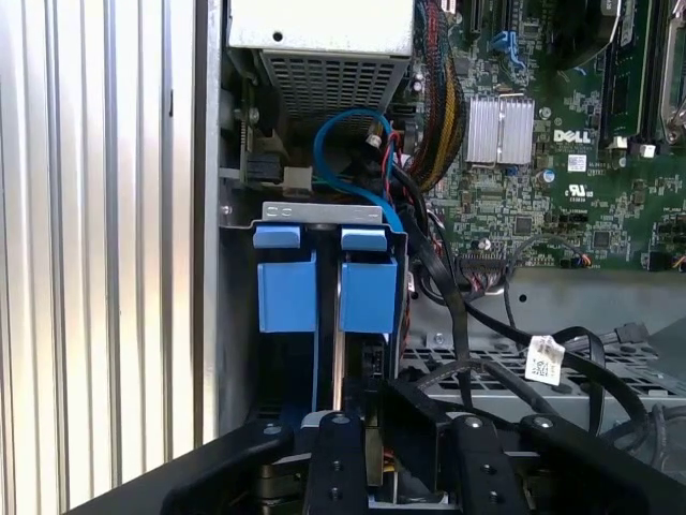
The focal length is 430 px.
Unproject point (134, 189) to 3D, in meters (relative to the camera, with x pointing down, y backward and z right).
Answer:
(-0.054, -0.309, -0.154)

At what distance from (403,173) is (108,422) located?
292 mm

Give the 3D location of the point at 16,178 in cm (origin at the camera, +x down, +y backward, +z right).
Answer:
(-6.1, -30.4, -23.7)

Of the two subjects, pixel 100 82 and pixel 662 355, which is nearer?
pixel 662 355

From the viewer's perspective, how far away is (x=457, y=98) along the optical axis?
8.21 inches

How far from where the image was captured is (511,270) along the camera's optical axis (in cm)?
29.9

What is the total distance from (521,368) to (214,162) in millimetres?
221

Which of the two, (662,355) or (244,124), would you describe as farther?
(662,355)

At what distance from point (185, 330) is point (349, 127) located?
0.196 meters

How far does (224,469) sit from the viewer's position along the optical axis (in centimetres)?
9.1

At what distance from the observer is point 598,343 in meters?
0.236

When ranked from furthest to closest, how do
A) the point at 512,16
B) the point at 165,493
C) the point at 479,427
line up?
1. the point at 512,16
2. the point at 479,427
3. the point at 165,493

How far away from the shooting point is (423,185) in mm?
229

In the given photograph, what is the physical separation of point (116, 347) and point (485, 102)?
0.320 meters

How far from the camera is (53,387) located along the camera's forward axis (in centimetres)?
31.9

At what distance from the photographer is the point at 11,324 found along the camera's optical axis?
314 millimetres

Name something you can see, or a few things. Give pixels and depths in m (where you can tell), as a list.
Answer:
- blue cable [321,148]
- dark grey cage [322,240]: 0.163 m

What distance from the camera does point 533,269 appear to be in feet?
1.025
